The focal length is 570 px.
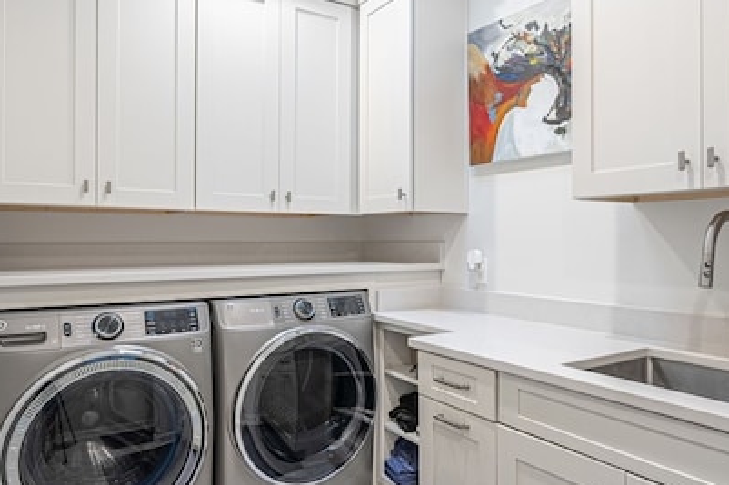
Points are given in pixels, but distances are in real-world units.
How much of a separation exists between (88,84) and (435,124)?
1463 millimetres

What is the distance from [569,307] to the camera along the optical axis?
215 cm

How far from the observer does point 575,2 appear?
1755mm

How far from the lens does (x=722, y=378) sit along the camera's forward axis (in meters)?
1.58

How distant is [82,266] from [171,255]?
1.31 ft

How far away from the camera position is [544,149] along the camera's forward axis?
2229mm

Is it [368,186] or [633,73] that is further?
[368,186]

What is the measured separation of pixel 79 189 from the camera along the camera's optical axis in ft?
7.72

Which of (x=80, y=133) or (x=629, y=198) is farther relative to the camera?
(x=80, y=133)

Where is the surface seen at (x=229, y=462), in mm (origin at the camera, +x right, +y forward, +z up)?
(-498, 2169, -824)

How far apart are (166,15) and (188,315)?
1313 mm

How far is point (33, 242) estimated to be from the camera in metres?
2.66

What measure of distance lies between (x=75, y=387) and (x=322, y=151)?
154 cm

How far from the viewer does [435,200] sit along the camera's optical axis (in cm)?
263

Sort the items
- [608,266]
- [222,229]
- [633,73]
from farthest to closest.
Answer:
[222,229], [608,266], [633,73]

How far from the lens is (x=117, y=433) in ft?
6.57

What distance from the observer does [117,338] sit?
199 centimetres

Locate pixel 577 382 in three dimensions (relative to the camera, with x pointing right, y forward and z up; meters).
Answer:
(0.53, 1.39, -0.35)

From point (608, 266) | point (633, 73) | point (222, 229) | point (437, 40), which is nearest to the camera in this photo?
point (633, 73)

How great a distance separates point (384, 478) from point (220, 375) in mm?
907

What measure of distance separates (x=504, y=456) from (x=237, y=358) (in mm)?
1052

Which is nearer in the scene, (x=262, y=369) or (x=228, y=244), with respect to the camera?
(x=262, y=369)

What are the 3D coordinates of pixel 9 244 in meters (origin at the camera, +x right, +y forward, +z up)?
(-1.56, 2.62, -0.01)
